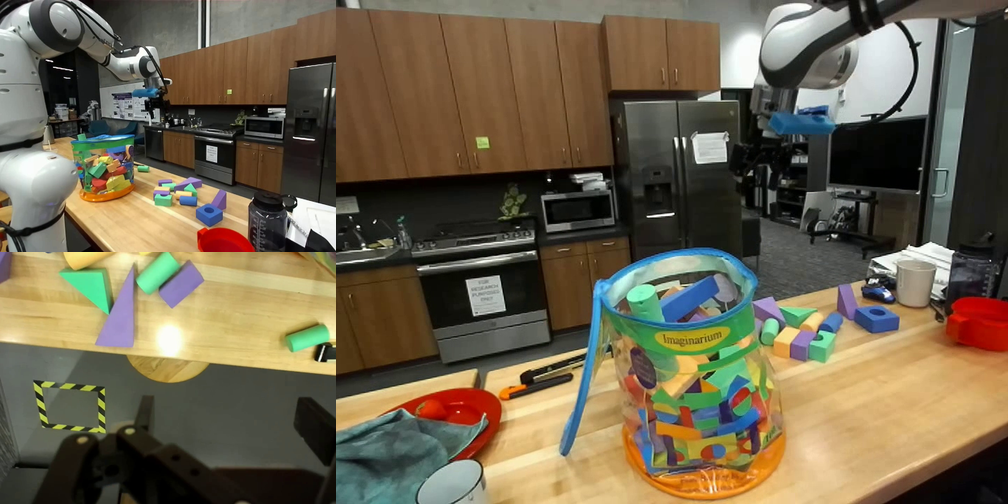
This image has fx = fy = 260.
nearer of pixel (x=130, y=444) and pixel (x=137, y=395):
pixel (x=130, y=444)
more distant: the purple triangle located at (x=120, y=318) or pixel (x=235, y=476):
purple triangle located at (x=120, y=318)
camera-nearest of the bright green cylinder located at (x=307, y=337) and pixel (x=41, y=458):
bright green cylinder located at (x=307, y=337)
